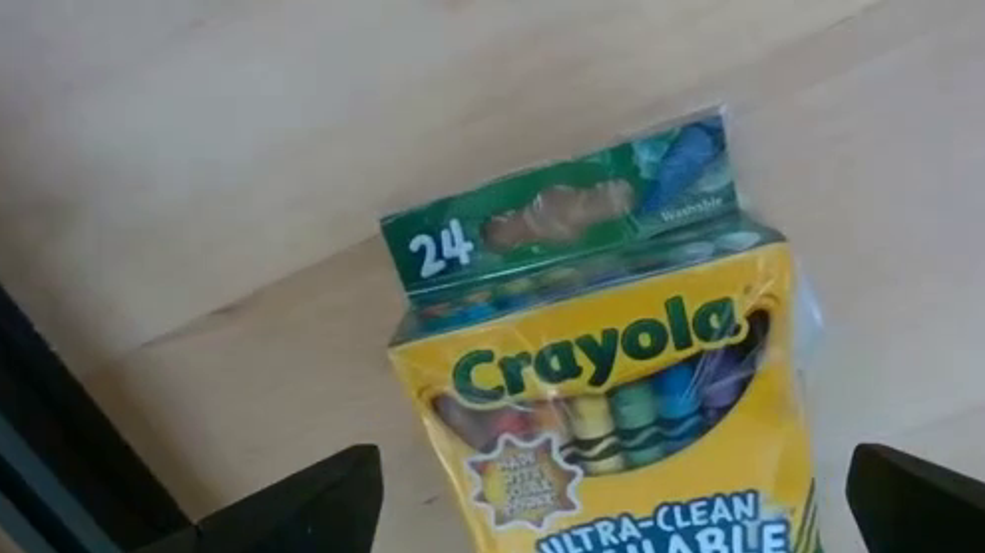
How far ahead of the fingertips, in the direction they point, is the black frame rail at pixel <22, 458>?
2.9 cm
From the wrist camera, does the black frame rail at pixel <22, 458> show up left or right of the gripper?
Left
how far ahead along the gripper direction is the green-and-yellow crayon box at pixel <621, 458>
1.7 cm
